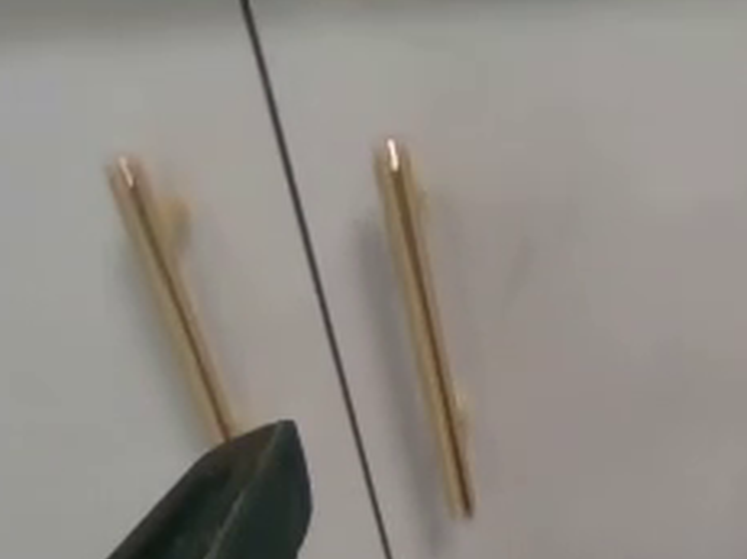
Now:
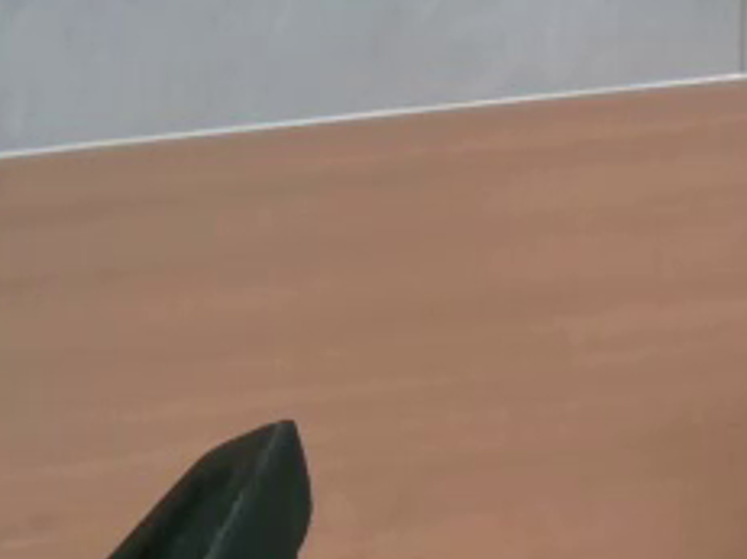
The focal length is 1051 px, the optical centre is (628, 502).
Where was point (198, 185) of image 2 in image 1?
out of view
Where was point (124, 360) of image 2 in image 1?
out of view
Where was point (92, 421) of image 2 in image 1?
out of view
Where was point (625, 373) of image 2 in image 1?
out of view
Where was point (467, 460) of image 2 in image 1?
out of view
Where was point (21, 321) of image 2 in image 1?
out of view
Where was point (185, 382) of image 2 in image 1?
out of view
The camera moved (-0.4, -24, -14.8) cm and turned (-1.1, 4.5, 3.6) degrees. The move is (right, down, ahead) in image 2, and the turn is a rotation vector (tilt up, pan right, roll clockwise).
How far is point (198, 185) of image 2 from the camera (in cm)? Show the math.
In image 1: out of view, so can't triangulate
Estimated depth ≈ 74.4 cm
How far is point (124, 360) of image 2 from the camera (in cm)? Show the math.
In image 1: out of view, so can't triangulate
Estimated depth ≈ 56.3 cm
